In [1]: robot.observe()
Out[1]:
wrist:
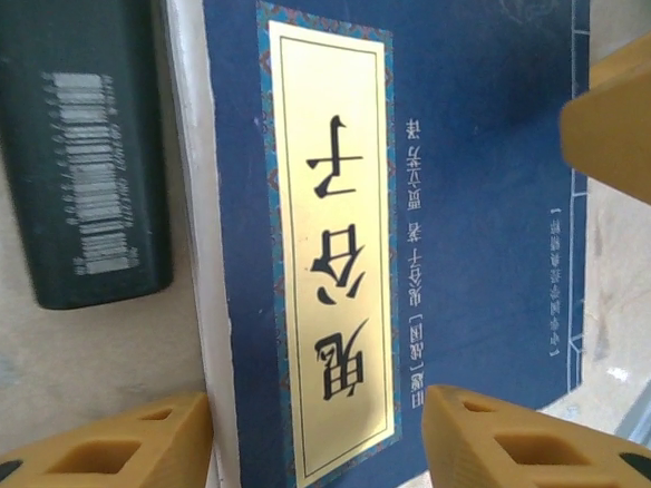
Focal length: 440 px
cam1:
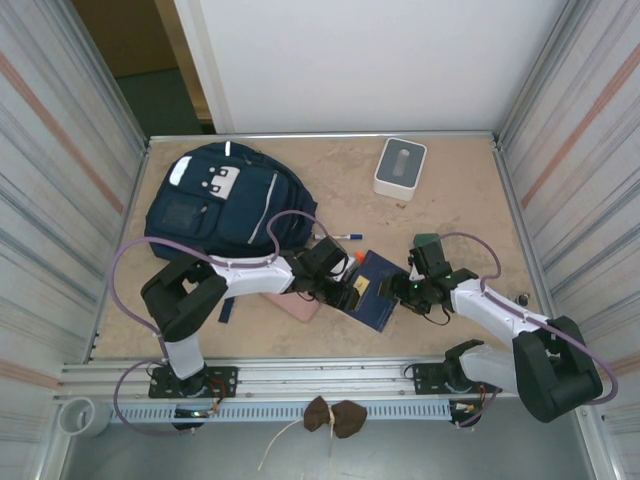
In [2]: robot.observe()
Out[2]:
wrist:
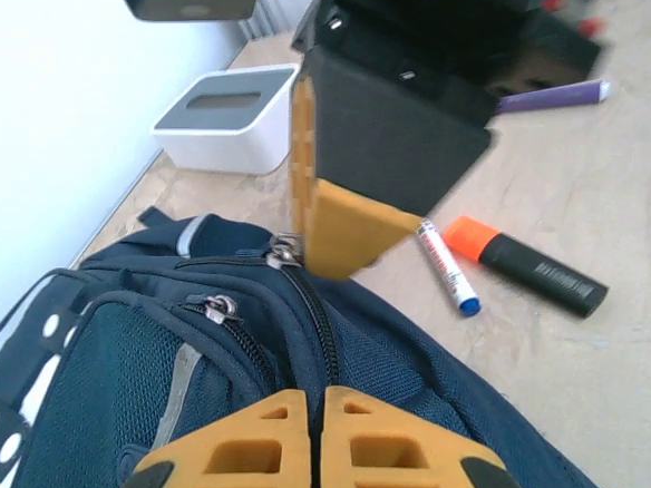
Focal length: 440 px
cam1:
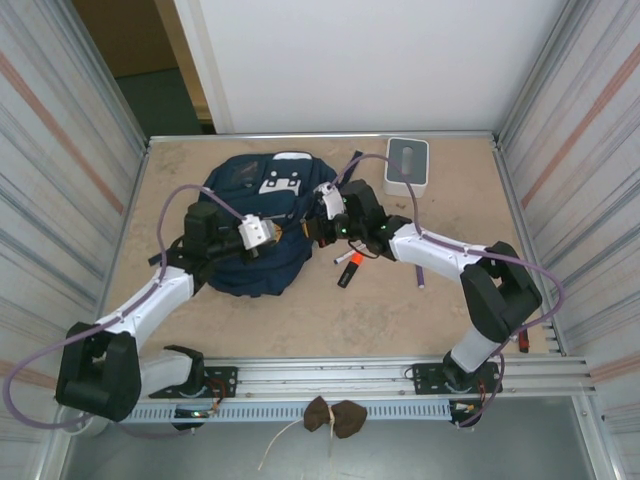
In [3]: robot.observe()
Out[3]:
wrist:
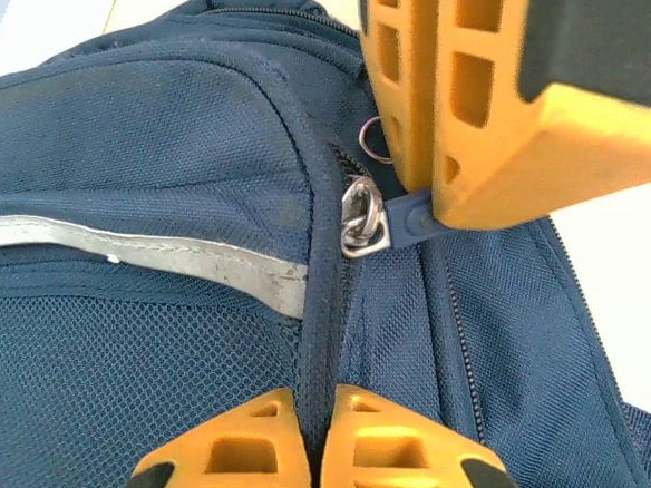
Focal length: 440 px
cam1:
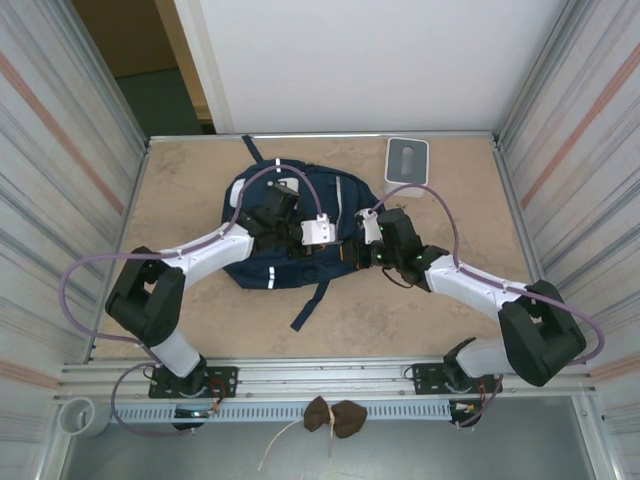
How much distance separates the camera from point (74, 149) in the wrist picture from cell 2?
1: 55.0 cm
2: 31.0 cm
1: 55.0 cm
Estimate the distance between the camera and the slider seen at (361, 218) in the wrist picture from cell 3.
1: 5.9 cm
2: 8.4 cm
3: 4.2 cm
2: 8.4 cm
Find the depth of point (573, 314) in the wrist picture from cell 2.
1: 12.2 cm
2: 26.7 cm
2: 26.7 cm
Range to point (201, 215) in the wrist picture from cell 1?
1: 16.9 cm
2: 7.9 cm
2: 7.9 cm
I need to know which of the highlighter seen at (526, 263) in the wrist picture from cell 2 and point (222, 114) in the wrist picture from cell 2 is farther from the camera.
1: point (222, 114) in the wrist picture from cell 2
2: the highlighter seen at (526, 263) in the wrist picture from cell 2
1: point (222, 114) in the wrist picture from cell 2
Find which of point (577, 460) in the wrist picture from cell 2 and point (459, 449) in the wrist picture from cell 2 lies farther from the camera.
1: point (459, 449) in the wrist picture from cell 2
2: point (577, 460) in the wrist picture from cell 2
2: point (577, 460) in the wrist picture from cell 2
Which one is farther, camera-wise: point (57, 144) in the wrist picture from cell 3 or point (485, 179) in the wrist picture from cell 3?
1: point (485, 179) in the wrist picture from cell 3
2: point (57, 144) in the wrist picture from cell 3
2: point (57, 144) in the wrist picture from cell 3
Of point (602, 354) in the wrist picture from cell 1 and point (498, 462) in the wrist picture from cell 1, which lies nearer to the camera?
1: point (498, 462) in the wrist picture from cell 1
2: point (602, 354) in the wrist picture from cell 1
1: point (498, 462) in the wrist picture from cell 1
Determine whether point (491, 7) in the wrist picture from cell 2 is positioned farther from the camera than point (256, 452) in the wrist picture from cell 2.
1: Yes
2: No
1: Yes
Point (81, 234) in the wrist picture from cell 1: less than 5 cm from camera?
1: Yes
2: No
2: No
